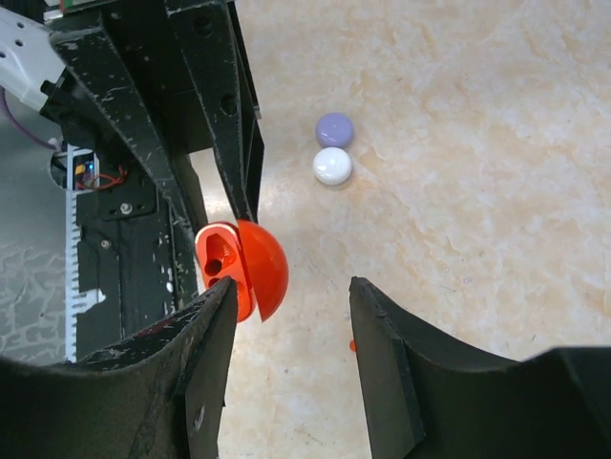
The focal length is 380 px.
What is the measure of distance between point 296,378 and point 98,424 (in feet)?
1.247

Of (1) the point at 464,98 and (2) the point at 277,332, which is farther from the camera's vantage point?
(1) the point at 464,98

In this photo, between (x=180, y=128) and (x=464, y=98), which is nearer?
(x=180, y=128)

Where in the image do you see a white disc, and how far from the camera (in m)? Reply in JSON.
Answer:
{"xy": [332, 165], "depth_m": 0.460}

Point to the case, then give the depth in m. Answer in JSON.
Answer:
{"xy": [238, 268], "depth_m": 0.168}

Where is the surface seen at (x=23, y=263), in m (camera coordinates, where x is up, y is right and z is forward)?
(-0.038, -0.347, 0.455)

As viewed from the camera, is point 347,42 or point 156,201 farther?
point 347,42

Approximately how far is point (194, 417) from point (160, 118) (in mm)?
143

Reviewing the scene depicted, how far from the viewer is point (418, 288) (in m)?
0.431

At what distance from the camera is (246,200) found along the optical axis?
18.4cm

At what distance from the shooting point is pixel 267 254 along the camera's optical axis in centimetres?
16.2

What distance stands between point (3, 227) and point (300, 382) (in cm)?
42.1

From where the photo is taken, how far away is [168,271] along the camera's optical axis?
45.0 centimetres

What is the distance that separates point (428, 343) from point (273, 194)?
40.6cm

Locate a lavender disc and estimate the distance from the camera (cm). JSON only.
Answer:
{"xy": [333, 128], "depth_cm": 47.8}

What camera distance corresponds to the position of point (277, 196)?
47.5 cm

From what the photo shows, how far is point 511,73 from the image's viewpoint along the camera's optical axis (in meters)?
0.519

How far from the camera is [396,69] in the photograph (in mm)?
528

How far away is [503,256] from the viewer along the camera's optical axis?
438 mm

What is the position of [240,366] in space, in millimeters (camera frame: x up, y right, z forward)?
(-148, -72, 413)
